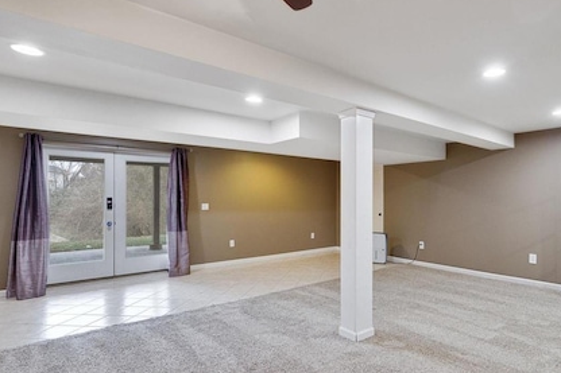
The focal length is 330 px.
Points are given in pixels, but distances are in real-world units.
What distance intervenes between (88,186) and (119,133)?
1.10 meters

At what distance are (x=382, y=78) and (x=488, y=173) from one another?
3.39 meters

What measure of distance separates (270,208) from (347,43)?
502 cm

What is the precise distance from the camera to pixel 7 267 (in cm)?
490

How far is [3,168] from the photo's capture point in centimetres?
495

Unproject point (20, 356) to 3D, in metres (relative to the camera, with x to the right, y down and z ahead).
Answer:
(-2.04, 1.38, 3.01)

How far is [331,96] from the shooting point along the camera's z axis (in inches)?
109

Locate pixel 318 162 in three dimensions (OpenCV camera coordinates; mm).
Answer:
(986, -567, 7936)

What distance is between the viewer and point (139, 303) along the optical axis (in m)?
4.38

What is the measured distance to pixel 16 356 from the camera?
3009 millimetres

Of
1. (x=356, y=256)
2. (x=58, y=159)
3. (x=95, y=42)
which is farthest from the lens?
(x=58, y=159)

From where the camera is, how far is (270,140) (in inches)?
205

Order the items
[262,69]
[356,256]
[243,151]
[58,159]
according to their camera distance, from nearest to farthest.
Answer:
[262,69]
[356,256]
[58,159]
[243,151]

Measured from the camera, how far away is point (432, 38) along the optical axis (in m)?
2.16

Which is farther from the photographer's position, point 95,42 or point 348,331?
point 348,331

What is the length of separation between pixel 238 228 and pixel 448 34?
526 cm

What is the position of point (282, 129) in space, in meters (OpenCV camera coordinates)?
(0.08, -0.80, 4.88)

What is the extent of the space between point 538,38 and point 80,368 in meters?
4.05

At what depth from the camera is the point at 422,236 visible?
6.04 meters

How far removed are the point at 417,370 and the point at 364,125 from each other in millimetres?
2095

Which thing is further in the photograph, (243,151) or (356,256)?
(243,151)

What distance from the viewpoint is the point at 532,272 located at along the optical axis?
440 cm

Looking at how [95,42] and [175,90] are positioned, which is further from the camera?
[175,90]
